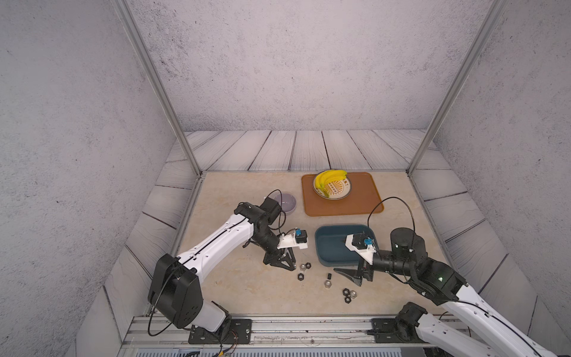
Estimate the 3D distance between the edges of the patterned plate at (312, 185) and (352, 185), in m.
0.205
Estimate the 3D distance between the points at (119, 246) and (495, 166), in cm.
124.6
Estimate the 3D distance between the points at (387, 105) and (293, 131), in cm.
42.6
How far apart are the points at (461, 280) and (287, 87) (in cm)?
84.8
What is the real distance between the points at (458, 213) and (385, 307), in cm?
48.4
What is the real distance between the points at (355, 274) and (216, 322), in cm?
40.0
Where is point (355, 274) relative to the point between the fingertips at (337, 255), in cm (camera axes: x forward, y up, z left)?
-9.1, -1.9, -2.9
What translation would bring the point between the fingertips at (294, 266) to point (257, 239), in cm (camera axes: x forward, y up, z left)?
-7.0, 10.4, 10.8
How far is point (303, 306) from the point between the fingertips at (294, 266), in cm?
19.1
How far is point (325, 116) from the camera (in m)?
1.021
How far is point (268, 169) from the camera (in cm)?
126.4
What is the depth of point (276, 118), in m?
1.030
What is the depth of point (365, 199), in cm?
109.6
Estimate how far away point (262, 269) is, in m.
0.889
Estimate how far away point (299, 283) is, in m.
0.852
